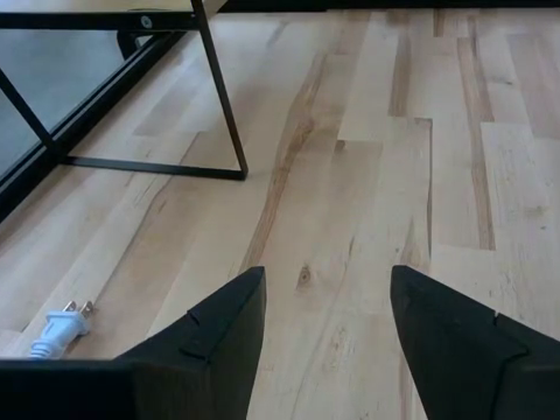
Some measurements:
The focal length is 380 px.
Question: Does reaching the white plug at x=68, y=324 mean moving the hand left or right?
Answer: That's left.

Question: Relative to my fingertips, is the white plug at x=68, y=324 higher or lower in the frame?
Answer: The white plug at x=68, y=324 is lower in the frame.

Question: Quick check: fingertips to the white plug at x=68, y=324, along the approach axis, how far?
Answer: Roughly 100 mm.

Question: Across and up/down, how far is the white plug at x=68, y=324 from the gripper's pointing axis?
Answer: It's 153 mm to the left and 90 mm down.

